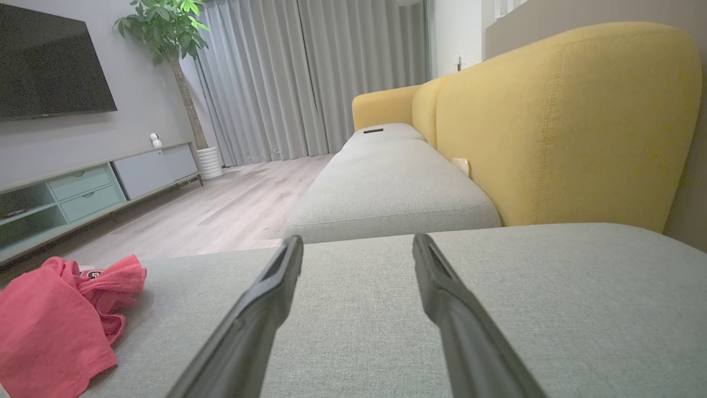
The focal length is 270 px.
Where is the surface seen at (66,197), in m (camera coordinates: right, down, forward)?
(-1.852, -0.151, 1.677)

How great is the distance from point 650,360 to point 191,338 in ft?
1.400

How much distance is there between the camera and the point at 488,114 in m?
0.729

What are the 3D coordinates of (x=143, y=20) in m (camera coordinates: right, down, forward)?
(-2.049, -1.956, 2.533)

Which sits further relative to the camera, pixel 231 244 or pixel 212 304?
pixel 231 244

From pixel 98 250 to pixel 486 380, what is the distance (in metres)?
2.330

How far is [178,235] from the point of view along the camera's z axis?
66.83 inches

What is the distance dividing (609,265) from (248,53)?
4116mm

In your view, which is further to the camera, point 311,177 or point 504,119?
point 311,177

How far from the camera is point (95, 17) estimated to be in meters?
2.251

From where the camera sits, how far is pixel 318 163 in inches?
126.31

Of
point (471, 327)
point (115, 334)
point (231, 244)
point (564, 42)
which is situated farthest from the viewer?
point (231, 244)

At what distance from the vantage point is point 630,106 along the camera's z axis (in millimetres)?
458

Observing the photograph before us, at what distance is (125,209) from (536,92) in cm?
320.3

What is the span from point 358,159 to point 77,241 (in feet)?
7.245

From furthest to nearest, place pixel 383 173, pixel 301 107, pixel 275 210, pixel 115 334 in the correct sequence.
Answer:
pixel 301 107
pixel 275 210
pixel 383 173
pixel 115 334

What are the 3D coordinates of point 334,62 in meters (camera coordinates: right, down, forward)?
(-0.241, -1.974, 3.364)

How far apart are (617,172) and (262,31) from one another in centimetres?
392.8

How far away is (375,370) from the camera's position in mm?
231

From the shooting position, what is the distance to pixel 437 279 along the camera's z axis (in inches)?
3.10

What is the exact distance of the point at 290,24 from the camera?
127.53 inches

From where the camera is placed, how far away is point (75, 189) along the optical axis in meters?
1.738

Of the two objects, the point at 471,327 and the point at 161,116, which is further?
the point at 161,116
